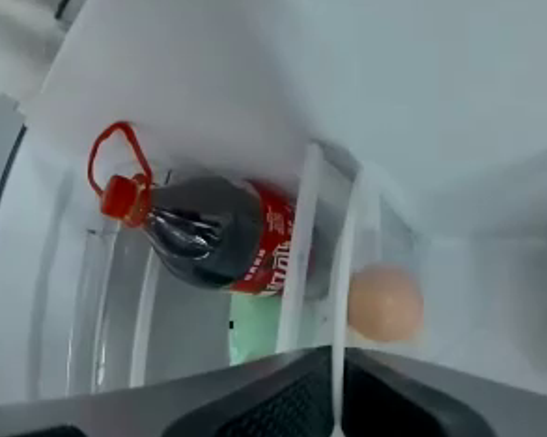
Could you estimate how far the surface at (292, 167) is from the camera?
(A) 14 inches
(B) 9 inches
(B)
Say the depth of the surface at (174, 337).
(A) 11 inches
(B) 20 inches
(C) 6 inches
(A)
Can you tell how far the surface at (251, 182) is from the camera?
(A) 10 inches
(B) 1 inch
(C) 2 inches
(D) 5 inches
(A)
Compute the depth of the surface at (282, 58) in camera coordinates.
(A) 9 inches
(B) 5 inches
(B)
Find the real distance, not the image one, between the surface at (251, 182) and the surface at (282, 58).
(A) 3 inches
(B) 6 inches
(B)
What's the depth to the surface at (348, 96)?
(A) 18 inches
(B) 5 inches
(C) 10 inches
(B)
What's the camera depth reading for the surface at (379, 161)?
(A) 10 inches
(B) 7 inches
(C) 15 inches
(D) 5 inches
(B)
